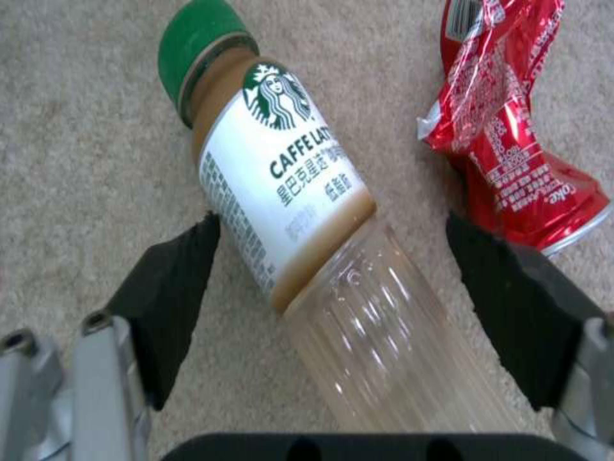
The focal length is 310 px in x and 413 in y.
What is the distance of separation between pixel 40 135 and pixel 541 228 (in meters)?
0.210

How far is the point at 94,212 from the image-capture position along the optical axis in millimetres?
132

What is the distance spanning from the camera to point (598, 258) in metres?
0.186

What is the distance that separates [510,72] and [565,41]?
151 mm

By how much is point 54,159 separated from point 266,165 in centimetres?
10.3

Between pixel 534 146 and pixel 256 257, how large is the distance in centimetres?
11.1

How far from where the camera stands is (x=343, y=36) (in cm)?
18.3

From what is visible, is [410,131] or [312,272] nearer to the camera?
[312,272]

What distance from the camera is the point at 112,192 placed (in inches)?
5.34

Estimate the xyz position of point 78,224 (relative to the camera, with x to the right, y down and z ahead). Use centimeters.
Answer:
(-9.6, -0.2, 13.0)

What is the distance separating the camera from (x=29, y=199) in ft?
0.420

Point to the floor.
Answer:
(84,160)

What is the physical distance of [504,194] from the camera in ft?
0.412

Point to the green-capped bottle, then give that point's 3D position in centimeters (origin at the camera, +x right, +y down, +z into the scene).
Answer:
[281, 185], at (-0.8, -1.0, 9.6)

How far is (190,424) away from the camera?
0.122 meters

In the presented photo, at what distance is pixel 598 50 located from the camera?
0.764 feet

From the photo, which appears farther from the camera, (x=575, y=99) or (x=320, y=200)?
(x=575, y=99)

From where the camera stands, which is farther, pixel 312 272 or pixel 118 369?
pixel 312 272

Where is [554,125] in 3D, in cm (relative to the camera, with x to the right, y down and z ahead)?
(16.3, -5.1, 20.5)

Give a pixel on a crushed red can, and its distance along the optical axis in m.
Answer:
[512,154], 0.124 m
